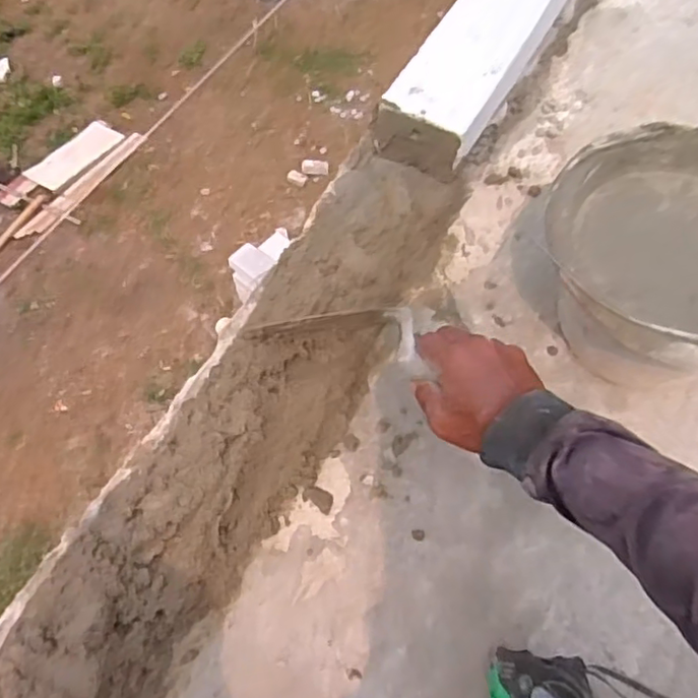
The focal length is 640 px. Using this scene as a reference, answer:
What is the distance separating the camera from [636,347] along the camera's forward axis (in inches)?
19.99

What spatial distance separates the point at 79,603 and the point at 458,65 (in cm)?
64.6

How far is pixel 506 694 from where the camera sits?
0.500 m

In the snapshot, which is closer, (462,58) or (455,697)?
(455,697)

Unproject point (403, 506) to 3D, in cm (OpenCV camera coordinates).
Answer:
(5.0, 14.5, 59.8)

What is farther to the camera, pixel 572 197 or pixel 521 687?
pixel 572 197

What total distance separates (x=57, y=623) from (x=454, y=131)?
1.882 feet

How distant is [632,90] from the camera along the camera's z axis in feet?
2.798

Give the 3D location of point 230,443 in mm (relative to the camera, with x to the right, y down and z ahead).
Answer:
(-104, 82, 556)

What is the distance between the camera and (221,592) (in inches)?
21.64

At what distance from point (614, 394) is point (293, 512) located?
34.2cm

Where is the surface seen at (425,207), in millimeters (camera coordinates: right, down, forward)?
(83, -155, 696)

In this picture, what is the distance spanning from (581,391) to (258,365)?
1.080ft

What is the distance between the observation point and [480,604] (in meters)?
0.570

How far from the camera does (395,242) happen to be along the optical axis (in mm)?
680

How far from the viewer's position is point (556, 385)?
2.180 ft

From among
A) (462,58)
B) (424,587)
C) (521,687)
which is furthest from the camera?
(462,58)

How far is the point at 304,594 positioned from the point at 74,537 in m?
0.211

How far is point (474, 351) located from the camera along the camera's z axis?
0.499 metres

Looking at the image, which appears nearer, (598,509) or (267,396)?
(598,509)

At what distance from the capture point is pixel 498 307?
696mm

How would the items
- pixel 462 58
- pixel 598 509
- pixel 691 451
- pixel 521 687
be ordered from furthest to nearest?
pixel 462 58 > pixel 691 451 > pixel 521 687 > pixel 598 509

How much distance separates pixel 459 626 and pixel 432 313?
30.5 centimetres
